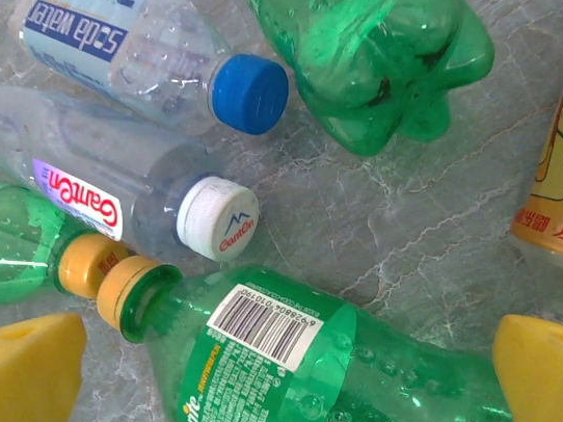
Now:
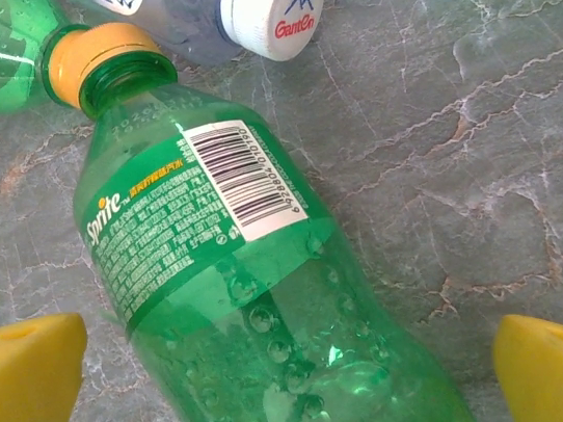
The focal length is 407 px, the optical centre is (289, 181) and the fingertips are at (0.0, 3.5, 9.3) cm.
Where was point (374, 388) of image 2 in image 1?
out of view
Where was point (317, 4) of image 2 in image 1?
[253, 211]
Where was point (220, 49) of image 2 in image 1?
[187, 252]
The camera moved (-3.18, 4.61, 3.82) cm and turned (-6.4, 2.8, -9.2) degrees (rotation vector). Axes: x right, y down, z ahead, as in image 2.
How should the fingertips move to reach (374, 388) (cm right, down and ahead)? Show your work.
Same point in image 1: out of view, so can't triangulate
Depth ≈ 7.9 cm
Right of the camera = (x - centre x) * depth / focal length = (374 - 289) * 7.9 / 407 = 1.6 cm
Down from the camera = (y - centre y) * depth / focal length = (388 - 181) * 7.9 / 407 = 4.0 cm
Offset = (right, down, depth) - fingertips = (1.6, 4.0, 7.9) - (0.0, 3.5, 9.3) = (1.6, 0.5, -1.4) cm
If I closed now, would that point be between the fingertips? yes
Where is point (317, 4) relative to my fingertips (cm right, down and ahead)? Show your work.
Same point in image 1: (253, 211)
Lens distortion: small
With the camera's turn undone = (253, 211) rotated by (6.4, -2.8, 9.2) degrees = (232, 158)
Disparity in y = 158 - 4 = 154 px
Pixels from centre = 158 - 181 = -23 px
Depth = (focal length * move down - pixels from centre * move ahead) / disparity = (407 * 4.61 - (-23) * 3.82) / 154 = (1876.27 - (-87.86)) / 154 = 1964.13 / 154 = 12.8 cm
Right of the camera = (x - centre x) * depth / focal length = (317 - 289) * 12.8 / 407 = 0.9 cm
Down from the camera = (y - centre y) * depth / focal length = (4 - 181) * 12.8 / 407 = -5.6 cm
Offset = (right, down, depth) - fingertips = (0.9, -5.6, 12.8) - (0.0, 3.5, 9.3) = (0.9, -9.1, 3.5) cm
If I closed now, would that point be between the fingertips? no
